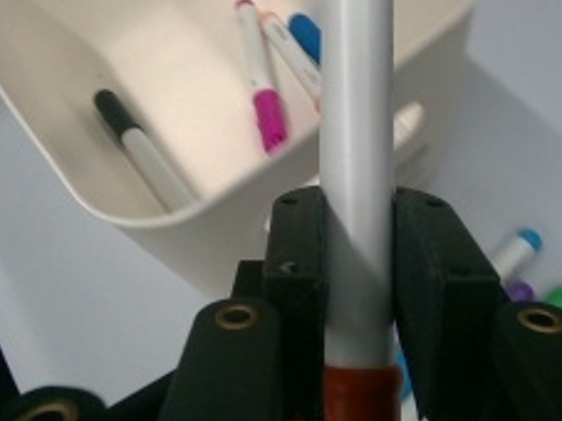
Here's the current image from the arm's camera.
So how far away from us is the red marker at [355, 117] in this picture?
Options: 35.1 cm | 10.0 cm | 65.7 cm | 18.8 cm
10.0 cm
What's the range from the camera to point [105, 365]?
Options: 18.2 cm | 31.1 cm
31.1 cm
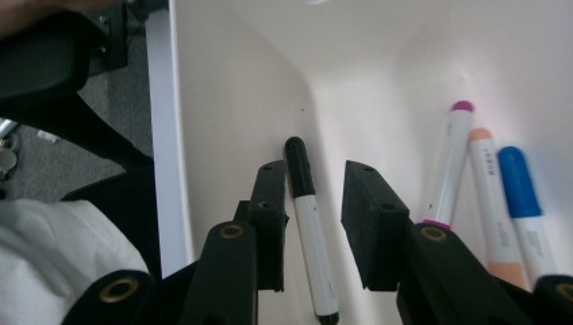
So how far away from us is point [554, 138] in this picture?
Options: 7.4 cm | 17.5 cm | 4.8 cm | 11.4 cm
17.5 cm
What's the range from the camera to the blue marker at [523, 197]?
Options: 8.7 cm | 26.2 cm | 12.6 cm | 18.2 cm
18.2 cm
